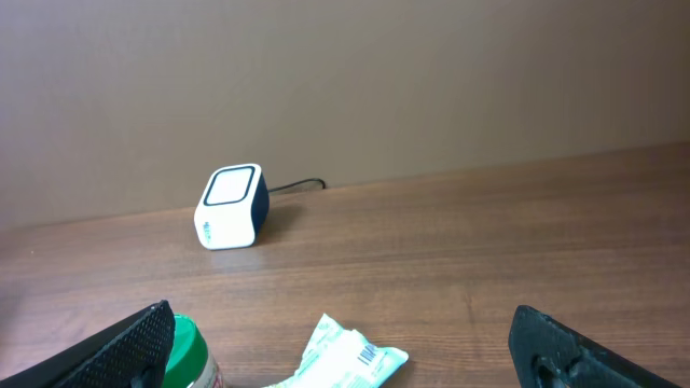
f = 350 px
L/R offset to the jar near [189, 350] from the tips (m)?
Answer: left by 0.102 m
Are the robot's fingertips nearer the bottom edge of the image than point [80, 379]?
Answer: no
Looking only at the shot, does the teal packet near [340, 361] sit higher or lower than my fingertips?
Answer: lower
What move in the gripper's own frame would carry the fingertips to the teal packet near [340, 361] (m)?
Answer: left by 0.002 m; down by 0.158 m; forward by 0.117 m
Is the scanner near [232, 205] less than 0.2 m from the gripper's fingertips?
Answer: no
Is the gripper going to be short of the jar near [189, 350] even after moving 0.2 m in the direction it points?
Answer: no
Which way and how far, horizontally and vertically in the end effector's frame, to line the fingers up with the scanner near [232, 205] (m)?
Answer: left by 0.160 m; down by 0.154 m
